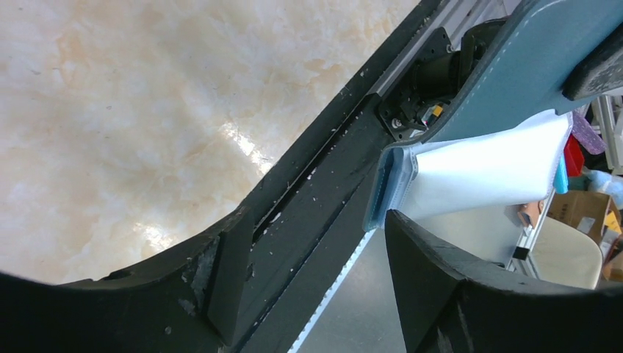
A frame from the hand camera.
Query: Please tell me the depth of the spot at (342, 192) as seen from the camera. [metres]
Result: 0.39 m.
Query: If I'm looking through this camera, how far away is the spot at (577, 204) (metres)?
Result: 2.58 m.
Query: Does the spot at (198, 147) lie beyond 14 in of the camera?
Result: No.
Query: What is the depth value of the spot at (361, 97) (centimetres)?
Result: 40 cm.
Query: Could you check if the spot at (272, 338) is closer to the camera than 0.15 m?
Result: No.
